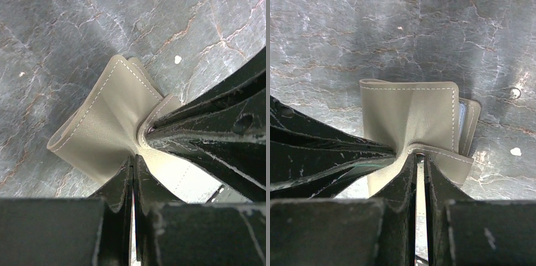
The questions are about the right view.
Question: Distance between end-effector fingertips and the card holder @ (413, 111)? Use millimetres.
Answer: 33 millimetres.

